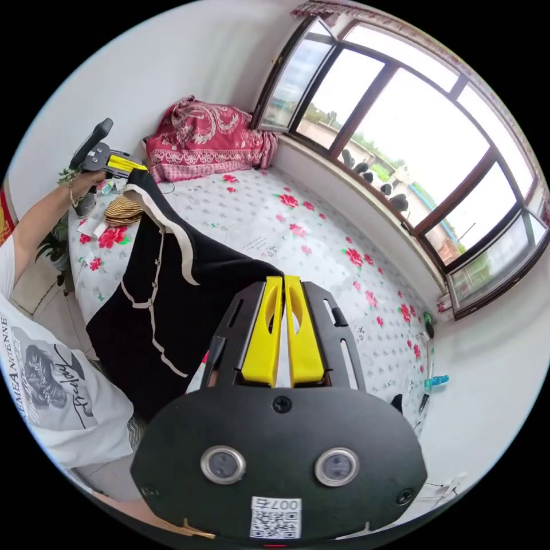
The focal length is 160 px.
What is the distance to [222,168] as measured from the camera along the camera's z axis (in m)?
1.037

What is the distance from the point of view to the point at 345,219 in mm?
1287

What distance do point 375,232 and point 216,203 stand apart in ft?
4.133

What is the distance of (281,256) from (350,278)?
0.475m

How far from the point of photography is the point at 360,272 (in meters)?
1.025

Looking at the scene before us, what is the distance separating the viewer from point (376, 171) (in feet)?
3.510

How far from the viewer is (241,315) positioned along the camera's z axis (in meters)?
0.084

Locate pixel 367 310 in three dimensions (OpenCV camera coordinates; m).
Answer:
(0.563, 0.172, 0.861)

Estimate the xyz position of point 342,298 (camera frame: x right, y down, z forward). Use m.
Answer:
(0.380, 0.096, 0.836)

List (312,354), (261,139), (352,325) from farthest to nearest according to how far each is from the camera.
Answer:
(261,139) → (352,325) → (312,354)

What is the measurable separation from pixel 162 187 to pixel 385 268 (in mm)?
1758

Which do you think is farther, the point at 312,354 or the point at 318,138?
the point at 318,138

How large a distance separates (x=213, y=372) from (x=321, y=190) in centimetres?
155.7

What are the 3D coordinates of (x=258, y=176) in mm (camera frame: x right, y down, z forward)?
(-119, -884, 1213)

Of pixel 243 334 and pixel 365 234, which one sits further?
pixel 365 234

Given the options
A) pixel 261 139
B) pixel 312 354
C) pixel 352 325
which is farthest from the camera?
pixel 261 139

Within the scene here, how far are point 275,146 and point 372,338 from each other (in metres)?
1.672

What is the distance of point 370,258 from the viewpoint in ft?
3.863

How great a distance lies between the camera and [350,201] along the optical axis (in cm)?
118.3

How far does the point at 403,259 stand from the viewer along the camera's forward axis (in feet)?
3.765

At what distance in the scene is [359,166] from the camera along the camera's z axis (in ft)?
3.738

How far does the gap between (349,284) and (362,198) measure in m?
0.758

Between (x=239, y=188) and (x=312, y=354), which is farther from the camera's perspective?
(x=239, y=188)
